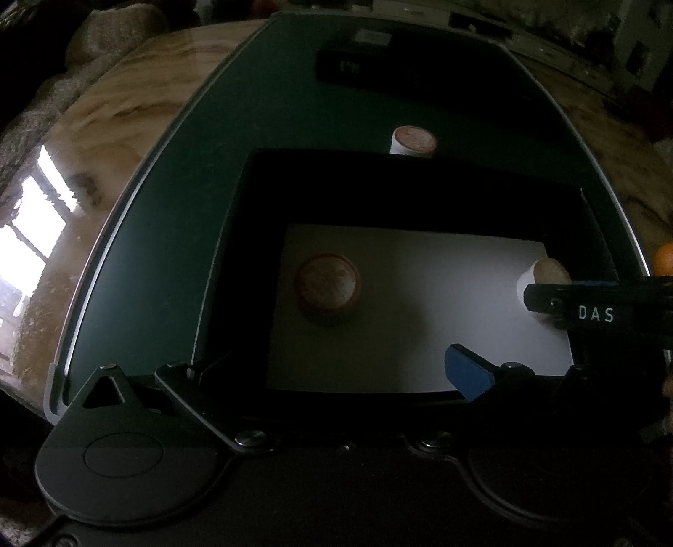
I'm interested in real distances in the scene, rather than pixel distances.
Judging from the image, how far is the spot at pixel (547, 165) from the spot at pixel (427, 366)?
About 11.5 inches
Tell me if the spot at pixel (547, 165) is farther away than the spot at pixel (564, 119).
Nope
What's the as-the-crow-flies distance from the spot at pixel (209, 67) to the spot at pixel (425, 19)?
About 63.4 inches
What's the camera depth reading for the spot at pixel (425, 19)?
About 52.8 inches
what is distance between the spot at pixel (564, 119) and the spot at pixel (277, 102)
About 17.7 inches
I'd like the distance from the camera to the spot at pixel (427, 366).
About 7.2 inches
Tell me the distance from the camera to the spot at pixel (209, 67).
About 15.9 inches
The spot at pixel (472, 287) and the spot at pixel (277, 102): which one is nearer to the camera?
The spot at pixel (472, 287)
